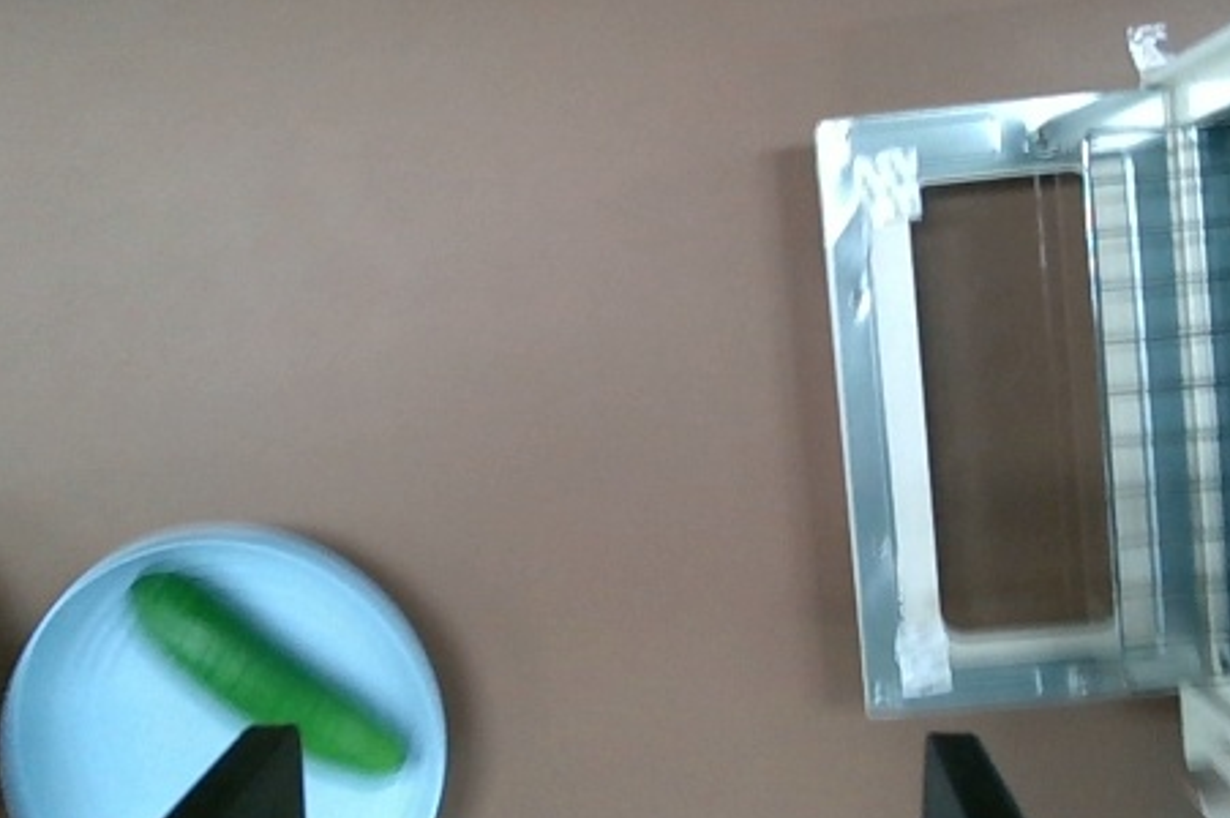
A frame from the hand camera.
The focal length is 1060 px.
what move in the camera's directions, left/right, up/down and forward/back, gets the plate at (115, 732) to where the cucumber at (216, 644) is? Right: 0.071 m, up: 0.056 m and back: 0.037 m.
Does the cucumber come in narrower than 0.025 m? Nope.
